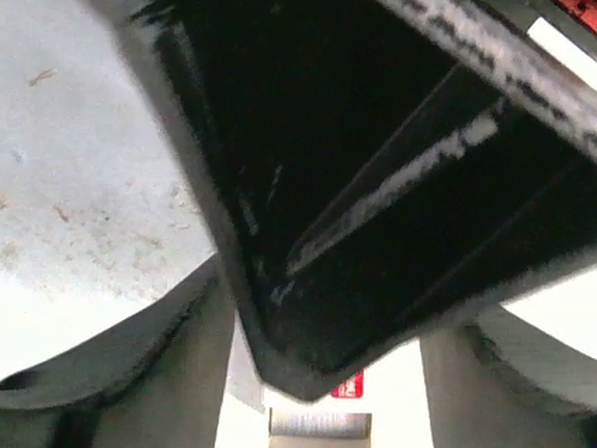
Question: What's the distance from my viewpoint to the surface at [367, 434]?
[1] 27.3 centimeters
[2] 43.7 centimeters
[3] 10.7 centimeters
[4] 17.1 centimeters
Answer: 4

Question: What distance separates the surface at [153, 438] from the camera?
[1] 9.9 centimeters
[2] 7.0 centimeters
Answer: 2

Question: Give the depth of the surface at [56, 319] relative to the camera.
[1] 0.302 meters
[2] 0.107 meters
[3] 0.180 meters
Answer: 3

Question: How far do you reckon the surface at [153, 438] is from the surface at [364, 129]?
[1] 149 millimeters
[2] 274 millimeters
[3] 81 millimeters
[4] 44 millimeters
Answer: 4

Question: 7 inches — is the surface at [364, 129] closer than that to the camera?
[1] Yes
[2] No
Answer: 1

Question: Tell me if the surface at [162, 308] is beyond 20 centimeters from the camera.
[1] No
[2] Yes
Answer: 1

